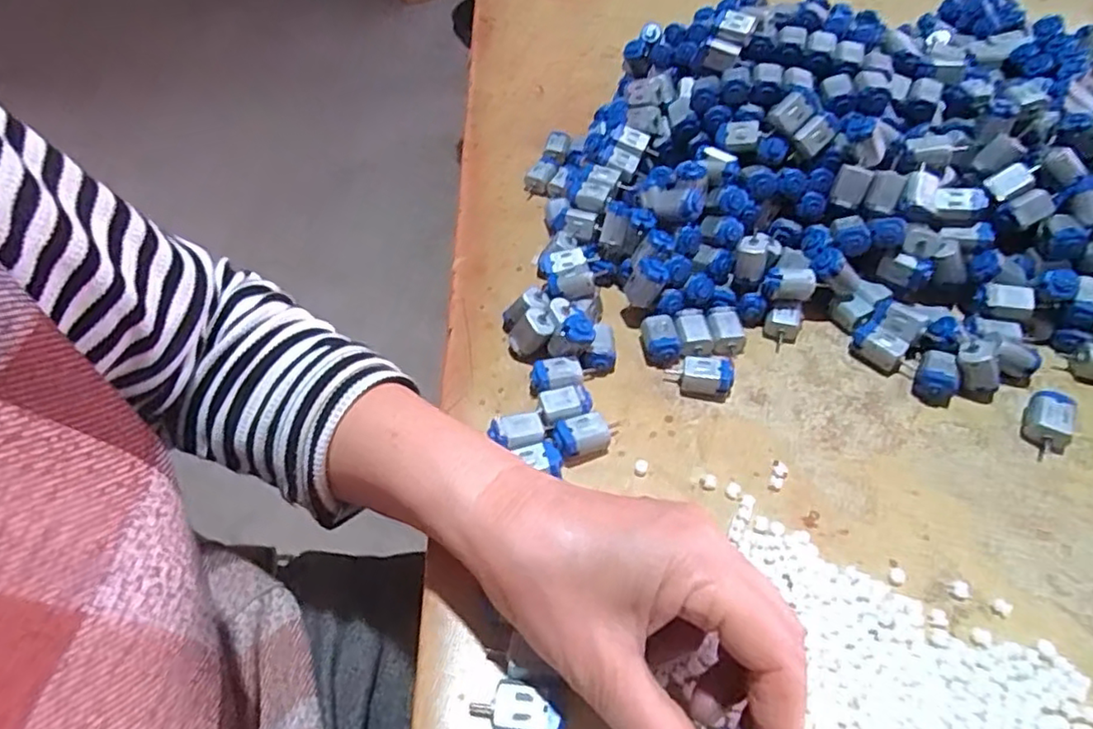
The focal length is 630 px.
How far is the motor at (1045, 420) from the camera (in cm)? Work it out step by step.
Opposite edges: (1041, 390), (1041, 459)
Physical span ≈ 3.5 cm
Apparent span = 459 − 390 = 69 px
Depth = focal length × physical span ÷ apparent span = 630 × 3.5 ÷ 69 = 32.0 cm
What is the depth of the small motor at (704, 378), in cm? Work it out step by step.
Opposite edges: (665, 373), (734, 380)
Physical span ≈ 3.9 cm
Apparent span = √((734 − 665)² + (380 − 373)²) = 69 px
Depth = focal length × physical span ÷ apparent span = 630 × 3.9 ÷ 69 = 35.6 cm
